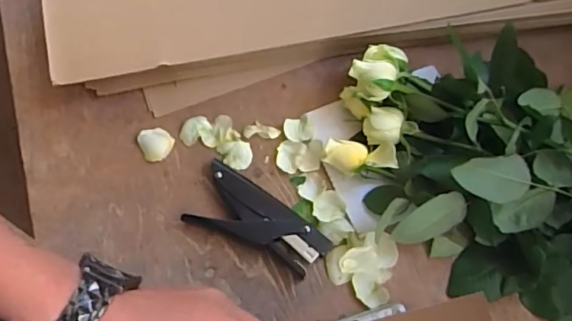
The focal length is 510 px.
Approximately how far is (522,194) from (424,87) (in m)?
0.151

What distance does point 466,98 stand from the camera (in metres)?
0.523

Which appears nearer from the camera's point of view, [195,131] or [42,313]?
[42,313]

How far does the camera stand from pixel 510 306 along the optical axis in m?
0.530

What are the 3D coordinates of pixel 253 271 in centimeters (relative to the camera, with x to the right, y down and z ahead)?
(-3.4, 11.6, 53.6)

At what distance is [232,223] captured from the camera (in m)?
0.525

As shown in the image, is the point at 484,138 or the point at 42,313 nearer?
the point at 42,313

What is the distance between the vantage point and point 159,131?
1.876ft

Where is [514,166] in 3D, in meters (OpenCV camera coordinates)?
(0.215, 0.005, 0.484)

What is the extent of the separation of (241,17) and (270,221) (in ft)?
0.749

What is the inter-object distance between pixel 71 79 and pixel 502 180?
0.441m

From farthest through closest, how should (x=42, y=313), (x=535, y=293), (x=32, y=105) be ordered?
(x=32, y=105) → (x=535, y=293) → (x=42, y=313)

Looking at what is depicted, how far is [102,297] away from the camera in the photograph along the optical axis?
305mm

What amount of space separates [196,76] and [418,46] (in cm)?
27.1

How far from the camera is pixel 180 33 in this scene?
54.9 cm

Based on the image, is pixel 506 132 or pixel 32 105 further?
pixel 32 105

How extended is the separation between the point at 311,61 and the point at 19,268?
0.410 metres

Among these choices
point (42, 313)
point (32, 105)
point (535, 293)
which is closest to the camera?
point (42, 313)

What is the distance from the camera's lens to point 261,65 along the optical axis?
601 mm

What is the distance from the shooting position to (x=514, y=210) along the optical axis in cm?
50.5

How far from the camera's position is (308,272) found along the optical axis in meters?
0.536

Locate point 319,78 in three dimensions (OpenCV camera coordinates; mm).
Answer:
(40, -97, 611)

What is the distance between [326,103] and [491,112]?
179mm
